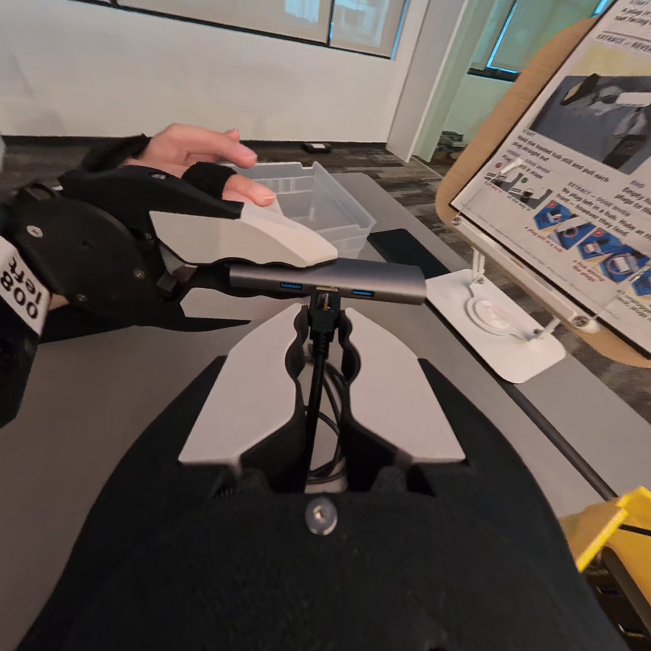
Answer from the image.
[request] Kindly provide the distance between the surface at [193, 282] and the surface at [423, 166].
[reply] 3626 mm
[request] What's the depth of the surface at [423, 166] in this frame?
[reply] 3089 mm
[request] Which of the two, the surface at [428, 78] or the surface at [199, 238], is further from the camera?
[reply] the surface at [428, 78]
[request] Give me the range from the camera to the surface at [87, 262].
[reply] 137 mm
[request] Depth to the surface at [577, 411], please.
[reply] 387 mm
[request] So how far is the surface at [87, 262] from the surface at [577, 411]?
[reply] 560 mm
